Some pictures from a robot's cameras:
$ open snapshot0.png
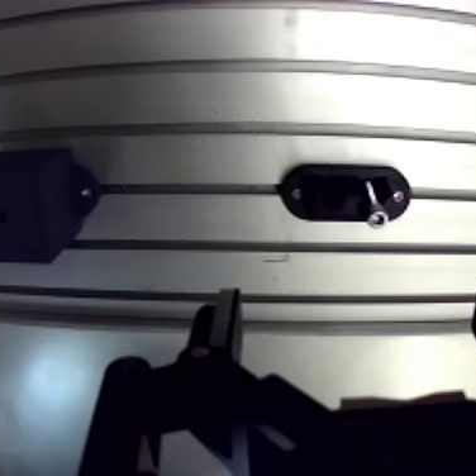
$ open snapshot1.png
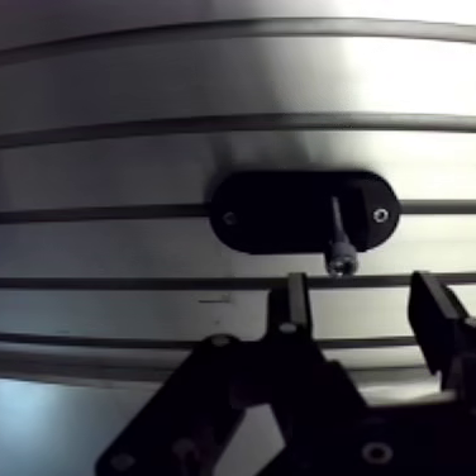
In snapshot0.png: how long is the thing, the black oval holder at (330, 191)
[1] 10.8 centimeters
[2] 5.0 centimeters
1
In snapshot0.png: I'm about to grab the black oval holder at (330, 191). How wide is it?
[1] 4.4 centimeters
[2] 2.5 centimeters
1
